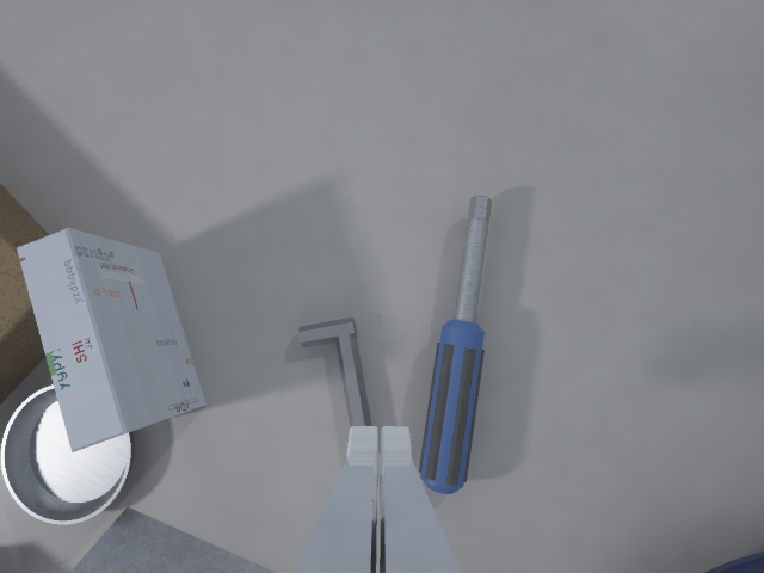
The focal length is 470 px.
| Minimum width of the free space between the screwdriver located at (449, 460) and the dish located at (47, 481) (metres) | 0.119 |
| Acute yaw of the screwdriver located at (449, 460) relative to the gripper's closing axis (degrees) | 82 |
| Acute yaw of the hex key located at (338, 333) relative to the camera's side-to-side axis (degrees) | 80 |
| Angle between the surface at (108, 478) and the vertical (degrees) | 90 |
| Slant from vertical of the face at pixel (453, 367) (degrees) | 83 |
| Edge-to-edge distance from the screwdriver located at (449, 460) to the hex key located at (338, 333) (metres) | 0.018 |
